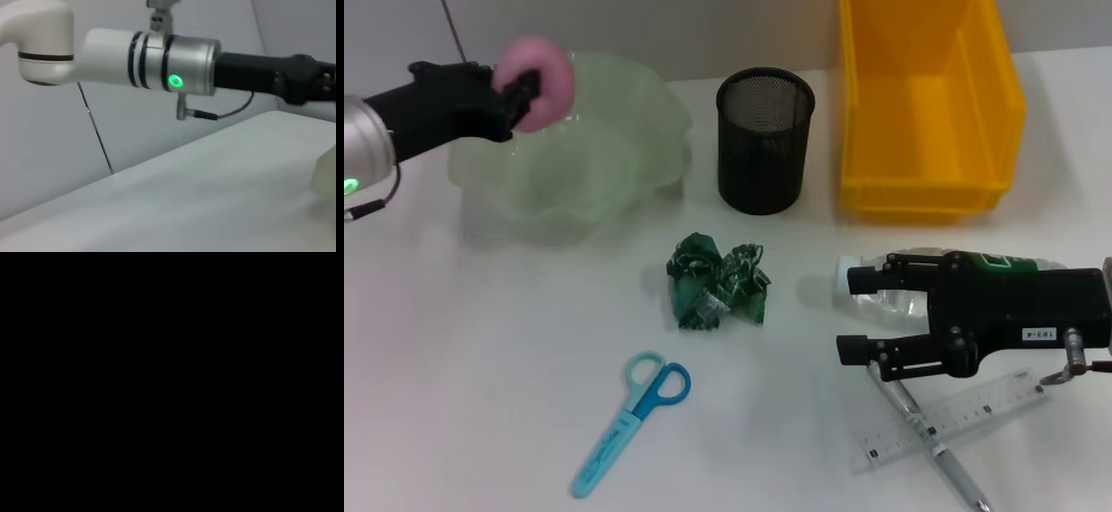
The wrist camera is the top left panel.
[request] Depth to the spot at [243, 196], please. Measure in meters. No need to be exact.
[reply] Around 0.60 m.
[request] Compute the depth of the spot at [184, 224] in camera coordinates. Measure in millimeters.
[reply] Around 578 mm.
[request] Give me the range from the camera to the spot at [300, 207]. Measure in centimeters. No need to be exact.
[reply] Around 53 cm.
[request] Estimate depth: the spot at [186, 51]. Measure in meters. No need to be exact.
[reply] Around 0.44 m.
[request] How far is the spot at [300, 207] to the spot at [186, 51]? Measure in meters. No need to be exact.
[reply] Around 0.23 m.
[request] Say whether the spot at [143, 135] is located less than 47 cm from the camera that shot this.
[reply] Nope.
